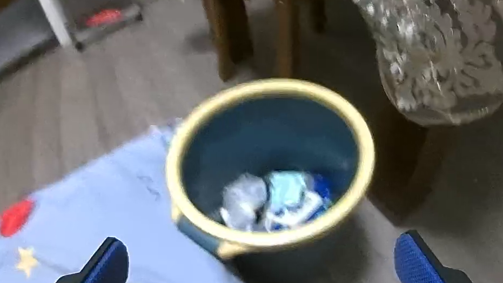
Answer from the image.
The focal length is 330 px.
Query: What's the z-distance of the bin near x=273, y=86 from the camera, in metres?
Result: Roughly 0.490 metres.
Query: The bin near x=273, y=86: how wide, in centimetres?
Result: Roughly 25.7 centimetres.
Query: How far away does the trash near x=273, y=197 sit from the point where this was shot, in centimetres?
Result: Roughly 55.3 centimetres.
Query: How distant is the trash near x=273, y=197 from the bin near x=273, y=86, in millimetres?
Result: Roughly 185 millimetres.
